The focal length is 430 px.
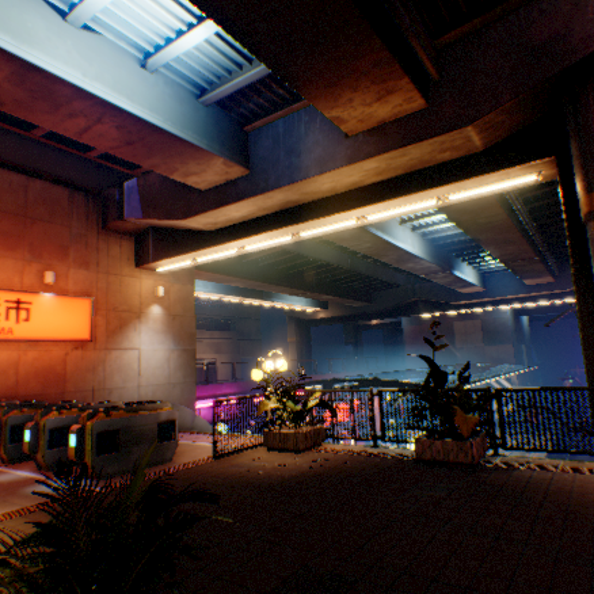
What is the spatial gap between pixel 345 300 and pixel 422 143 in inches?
1259

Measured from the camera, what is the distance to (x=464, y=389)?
25.1 feet

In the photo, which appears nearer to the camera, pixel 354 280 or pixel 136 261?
pixel 136 261

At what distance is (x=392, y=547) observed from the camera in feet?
14.7

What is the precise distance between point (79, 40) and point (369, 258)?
24.8 m

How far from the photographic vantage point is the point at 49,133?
13.7 metres

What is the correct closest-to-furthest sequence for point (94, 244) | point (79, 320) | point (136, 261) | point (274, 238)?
point (274, 238) < point (79, 320) < point (94, 244) < point (136, 261)

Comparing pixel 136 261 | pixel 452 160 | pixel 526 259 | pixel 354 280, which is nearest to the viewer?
pixel 452 160

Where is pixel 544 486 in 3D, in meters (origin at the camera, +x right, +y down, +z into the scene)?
(3.56, 2.71, 6.19)

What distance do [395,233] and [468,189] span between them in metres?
11.0

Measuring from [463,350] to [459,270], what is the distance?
20.3 meters

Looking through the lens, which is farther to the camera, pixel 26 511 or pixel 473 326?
pixel 473 326

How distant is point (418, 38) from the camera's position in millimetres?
8628

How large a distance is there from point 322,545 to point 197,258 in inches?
542

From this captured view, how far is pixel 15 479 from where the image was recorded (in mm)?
8381

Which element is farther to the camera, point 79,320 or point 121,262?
point 121,262

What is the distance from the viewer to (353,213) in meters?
12.8

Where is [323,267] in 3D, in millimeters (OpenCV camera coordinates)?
(2109, -2297, 33829)

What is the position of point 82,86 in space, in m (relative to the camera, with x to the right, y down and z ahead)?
(-4.36, -4.29, 8.87)

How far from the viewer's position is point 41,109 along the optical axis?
375 inches

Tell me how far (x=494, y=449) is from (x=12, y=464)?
10259 millimetres

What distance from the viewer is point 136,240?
60.4ft

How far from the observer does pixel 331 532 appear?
16.2 feet
